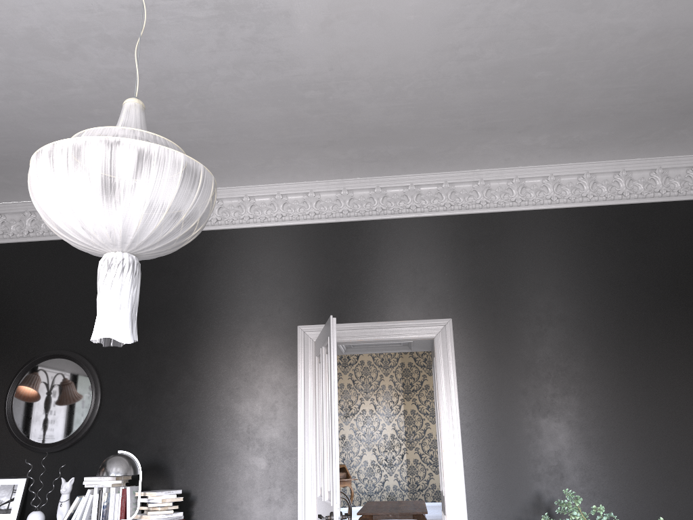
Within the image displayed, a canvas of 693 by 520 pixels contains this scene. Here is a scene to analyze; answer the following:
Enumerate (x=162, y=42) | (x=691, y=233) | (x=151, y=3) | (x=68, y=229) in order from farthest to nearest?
(x=691, y=233) > (x=162, y=42) > (x=151, y=3) > (x=68, y=229)

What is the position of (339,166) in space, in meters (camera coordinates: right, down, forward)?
(-0.06, -0.96, 5.46)

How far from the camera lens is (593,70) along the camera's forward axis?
13.7ft

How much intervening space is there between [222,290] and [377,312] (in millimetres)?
1481

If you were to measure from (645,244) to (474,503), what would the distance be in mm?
2729

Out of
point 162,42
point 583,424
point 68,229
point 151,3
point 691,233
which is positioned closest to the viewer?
point 68,229

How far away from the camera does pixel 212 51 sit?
12.7 feet

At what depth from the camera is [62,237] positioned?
2.56m

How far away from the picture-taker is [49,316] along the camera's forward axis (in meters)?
5.77

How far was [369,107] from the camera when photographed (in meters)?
4.55

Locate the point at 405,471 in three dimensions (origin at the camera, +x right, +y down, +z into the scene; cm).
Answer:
(132, 451, 1356)

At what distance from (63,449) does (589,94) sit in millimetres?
5294

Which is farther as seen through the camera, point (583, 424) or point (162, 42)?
point (583, 424)

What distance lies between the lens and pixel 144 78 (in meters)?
4.13

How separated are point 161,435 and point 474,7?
4.25 metres

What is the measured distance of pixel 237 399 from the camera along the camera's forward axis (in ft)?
17.5

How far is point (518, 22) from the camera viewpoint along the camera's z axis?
12.1 ft

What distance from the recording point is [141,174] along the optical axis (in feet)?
7.67

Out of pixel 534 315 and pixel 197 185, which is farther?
pixel 534 315

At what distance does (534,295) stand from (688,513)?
81.5 inches

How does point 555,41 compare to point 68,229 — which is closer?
point 68,229

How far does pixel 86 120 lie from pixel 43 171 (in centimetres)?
253

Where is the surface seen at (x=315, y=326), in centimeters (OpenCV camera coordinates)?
(-28, 49, 544)
